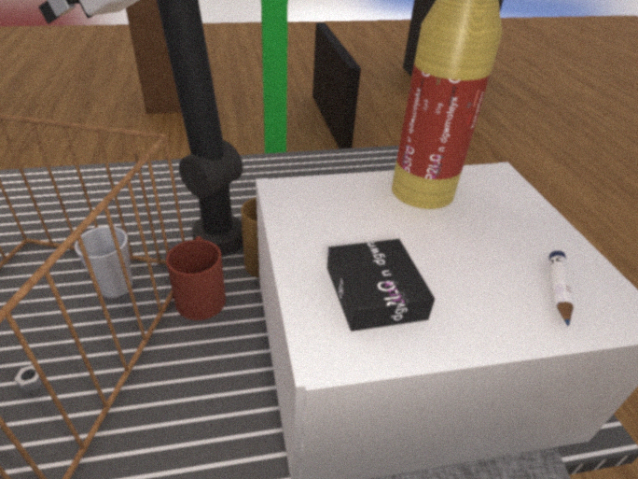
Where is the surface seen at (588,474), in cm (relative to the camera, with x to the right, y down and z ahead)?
(72.2, 63.3, 125.8)

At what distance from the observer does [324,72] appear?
2.798 meters

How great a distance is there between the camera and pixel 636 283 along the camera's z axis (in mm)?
1875

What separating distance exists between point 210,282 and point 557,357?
1.304 feet

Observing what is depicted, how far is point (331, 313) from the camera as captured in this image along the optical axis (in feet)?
1.347

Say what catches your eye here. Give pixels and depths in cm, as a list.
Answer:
- marker (561, 285): 43.5 cm
- cup (109, 262): 60.1 cm
- box (378, 285): 40.1 cm
- mug (198, 288): 58.8 cm

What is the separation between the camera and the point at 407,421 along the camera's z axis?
0.411 m

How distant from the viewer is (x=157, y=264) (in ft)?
2.320

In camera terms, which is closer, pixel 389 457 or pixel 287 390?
pixel 287 390

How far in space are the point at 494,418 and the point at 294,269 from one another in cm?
23.8

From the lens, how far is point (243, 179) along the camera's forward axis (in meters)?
0.911

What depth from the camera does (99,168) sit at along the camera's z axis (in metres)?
0.916

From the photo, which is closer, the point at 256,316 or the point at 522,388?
the point at 522,388

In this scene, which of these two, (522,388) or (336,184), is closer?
(522,388)

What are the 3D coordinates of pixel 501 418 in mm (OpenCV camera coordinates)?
(174, 171, 444)

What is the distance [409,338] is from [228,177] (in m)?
0.381

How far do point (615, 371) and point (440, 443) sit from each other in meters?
0.171

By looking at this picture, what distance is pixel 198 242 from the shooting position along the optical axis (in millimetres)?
627
